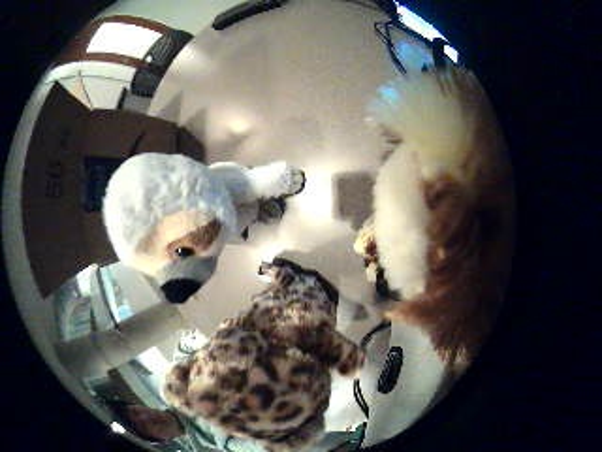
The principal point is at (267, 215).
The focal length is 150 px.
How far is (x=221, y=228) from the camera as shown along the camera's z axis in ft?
0.242

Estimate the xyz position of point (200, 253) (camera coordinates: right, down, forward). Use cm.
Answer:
(-3.4, 1.9, 7.0)

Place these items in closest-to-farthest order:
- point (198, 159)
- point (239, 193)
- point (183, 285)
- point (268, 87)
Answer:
point (183, 285)
point (239, 193)
point (268, 87)
point (198, 159)

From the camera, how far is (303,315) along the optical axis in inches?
3.59

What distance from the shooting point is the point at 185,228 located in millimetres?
60

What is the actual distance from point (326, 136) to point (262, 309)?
0.521ft

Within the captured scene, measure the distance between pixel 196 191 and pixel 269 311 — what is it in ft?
0.319

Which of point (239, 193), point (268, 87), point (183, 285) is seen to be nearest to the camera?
point (183, 285)

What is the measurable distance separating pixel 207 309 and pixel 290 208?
0.254 m

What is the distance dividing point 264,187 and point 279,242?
0.241 feet

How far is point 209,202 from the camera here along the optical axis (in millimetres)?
66

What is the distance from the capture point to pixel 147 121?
15.3 cm

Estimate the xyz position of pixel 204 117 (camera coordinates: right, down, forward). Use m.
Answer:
(-0.093, -0.147, 0.180)

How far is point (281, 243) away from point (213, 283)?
0.468 ft

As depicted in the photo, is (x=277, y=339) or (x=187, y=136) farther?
(x=187, y=136)

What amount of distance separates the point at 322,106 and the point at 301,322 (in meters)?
0.184

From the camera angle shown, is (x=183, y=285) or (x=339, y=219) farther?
(x=339, y=219)

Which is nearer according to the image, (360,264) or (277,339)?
(277,339)

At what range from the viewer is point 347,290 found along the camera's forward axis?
0.130 m

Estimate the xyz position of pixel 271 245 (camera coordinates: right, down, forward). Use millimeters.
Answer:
(5, 33, 161)

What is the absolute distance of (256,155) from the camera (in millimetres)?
152

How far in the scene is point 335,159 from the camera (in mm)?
119

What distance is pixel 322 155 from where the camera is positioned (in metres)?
0.123
